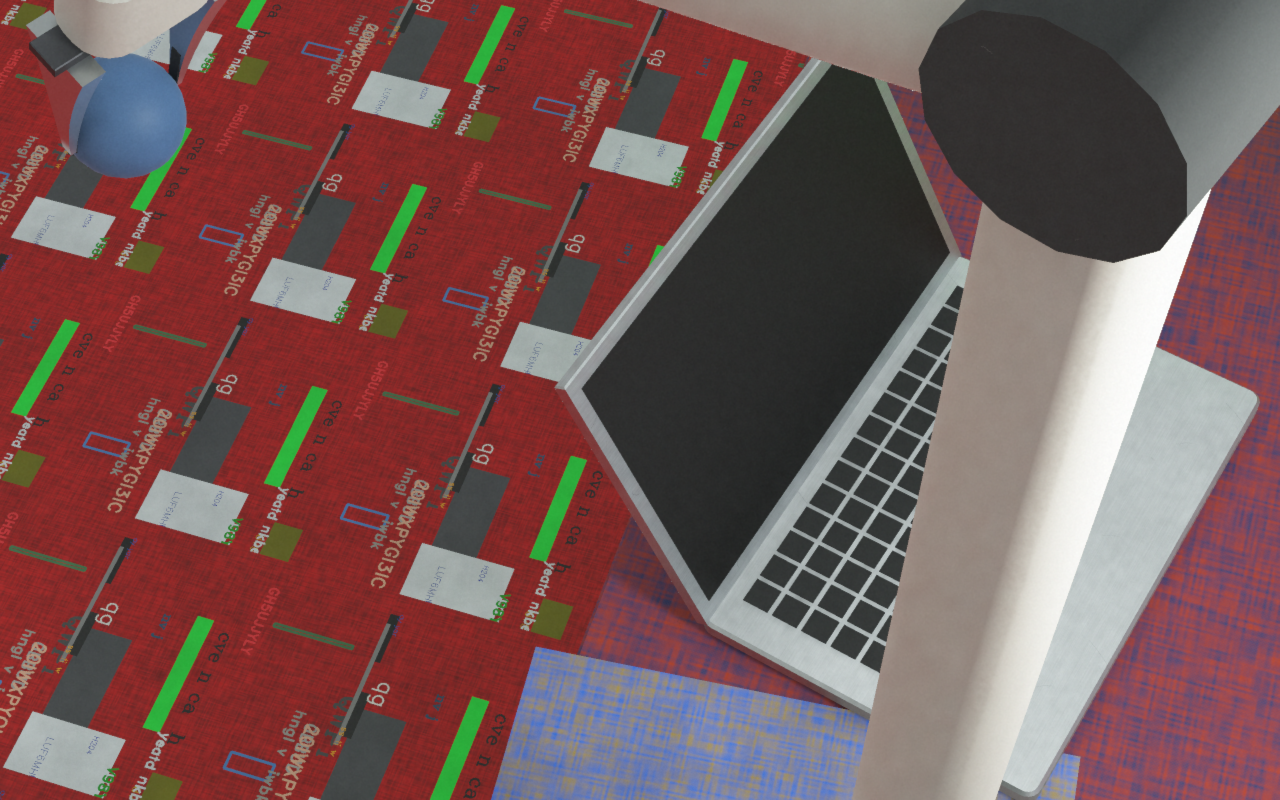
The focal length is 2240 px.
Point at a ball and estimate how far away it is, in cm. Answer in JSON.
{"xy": [131, 119], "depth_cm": 99.3}
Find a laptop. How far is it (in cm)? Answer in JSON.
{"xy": [830, 411], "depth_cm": 133.1}
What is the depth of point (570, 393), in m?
1.161
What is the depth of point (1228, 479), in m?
1.335
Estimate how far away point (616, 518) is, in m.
2.252
